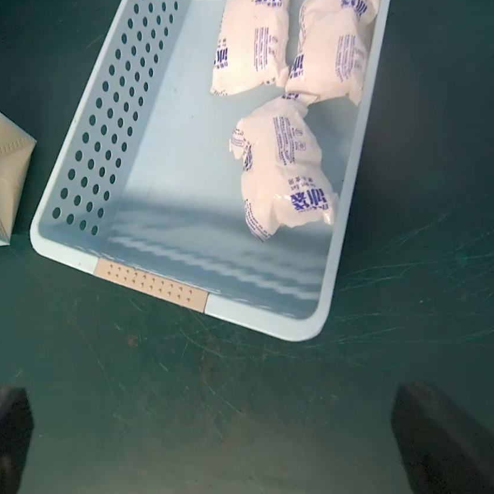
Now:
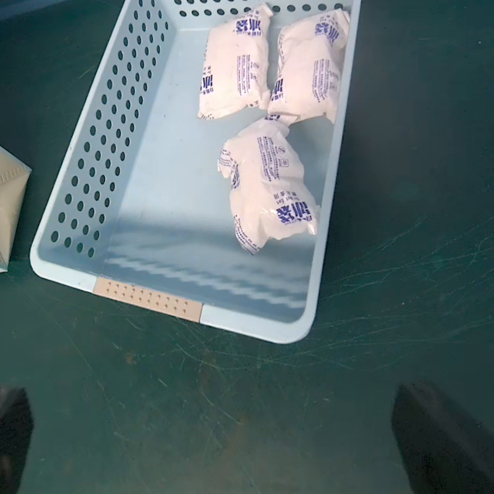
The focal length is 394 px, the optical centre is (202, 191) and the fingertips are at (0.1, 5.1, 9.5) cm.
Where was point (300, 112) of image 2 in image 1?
[321, 92]
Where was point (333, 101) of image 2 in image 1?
[357, 81]
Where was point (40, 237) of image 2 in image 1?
[41, 213]
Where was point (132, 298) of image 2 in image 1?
[134, 283]
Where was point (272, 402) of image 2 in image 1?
[276, 395]
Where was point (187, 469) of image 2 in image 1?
[186, 456]
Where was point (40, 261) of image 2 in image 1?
[41, 238]
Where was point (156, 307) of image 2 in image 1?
[159, 294]
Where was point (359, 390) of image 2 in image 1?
[369, 389]
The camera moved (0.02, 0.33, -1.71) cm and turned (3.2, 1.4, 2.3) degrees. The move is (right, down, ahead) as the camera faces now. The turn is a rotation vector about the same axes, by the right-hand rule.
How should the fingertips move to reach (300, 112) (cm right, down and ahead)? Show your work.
Match in image 1: (321, 92)
Lens distortion: small
Without the rotation = (321, 92) rotated by (-3.2, -1.4, -2.3) degrees = (306, 111)
Shift in x = 306 − 300 = 6 px, too small to triangulate
Estimated depth ≈ 32.5 cm
Right of the camera ≈ 8.1 cm
Down from the camera ≈ -6.0 cm
Offset = (right, down, depth) − fingertips = (8.1, -6.0, 32.5) − (0.1, 5.1, 9.5) = (8.0, -11.1, 23.0) cm
Between the fingers? no
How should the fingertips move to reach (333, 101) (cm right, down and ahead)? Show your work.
Match in image 1: (357, 81)
Lens distortion: small
Without the rotation = (357, 81) rotated by (-3.2, -1.4, -2.3) degrees = (340, 99)
Shift in x = 340 − 333 = 7 px, too small to triangulate
Estimated depth ≈ 30.8 cm
Right of the camera ≈ 10.2 cm
Down from the camera ≈ -6.5 cm
Offset = (right, down, depth) − fingertips = (10.2, -6.5, 30.8) − (0.1, 5.1, 9.5) = (10.1, -11.6, 21.3) cm
Between the fingers? no
